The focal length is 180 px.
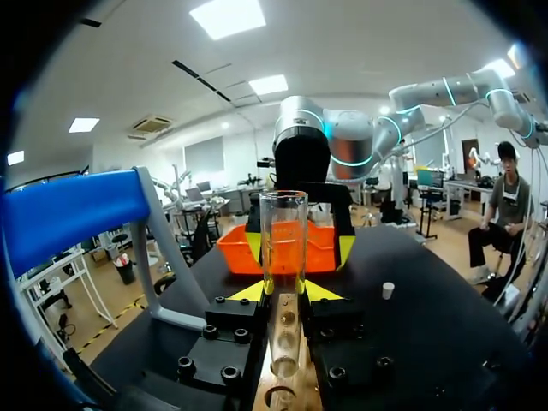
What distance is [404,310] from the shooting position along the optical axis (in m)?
0.22

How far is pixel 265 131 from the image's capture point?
4.93 metres

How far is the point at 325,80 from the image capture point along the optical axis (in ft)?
8.18

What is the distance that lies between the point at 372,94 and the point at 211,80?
3167 millimetres

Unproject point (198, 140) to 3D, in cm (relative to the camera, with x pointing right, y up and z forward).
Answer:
(-266.9, 231.7, 494.8)

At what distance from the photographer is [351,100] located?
3.17m

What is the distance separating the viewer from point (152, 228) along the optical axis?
7.66 inches

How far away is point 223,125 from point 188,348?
189.82 inches

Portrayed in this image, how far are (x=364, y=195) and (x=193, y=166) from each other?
5.38m

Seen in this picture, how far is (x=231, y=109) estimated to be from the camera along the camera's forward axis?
3.37m

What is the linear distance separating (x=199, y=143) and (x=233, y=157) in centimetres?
142.6

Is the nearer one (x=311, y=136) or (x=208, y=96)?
(x=311, y=136)

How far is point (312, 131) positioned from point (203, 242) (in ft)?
3.46

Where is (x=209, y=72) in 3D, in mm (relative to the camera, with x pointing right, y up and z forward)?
(-1032, 1991, 1808)

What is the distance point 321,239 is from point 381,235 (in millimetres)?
228

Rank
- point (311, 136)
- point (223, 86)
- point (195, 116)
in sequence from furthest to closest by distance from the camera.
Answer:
1. point (195, 116)
2. point (223, 86)
3. point (311, 136)

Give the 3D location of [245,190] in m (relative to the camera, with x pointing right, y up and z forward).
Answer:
(-0.848, 0.537, 4.011)

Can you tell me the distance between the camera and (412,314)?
0.21m

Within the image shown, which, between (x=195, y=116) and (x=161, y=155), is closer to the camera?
(x=195, y=116)

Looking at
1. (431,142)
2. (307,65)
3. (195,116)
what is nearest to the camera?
(307,65)

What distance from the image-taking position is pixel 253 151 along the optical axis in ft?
16.79

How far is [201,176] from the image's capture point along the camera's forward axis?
5.51 metres

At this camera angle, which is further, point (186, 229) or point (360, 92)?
point (360, 92)
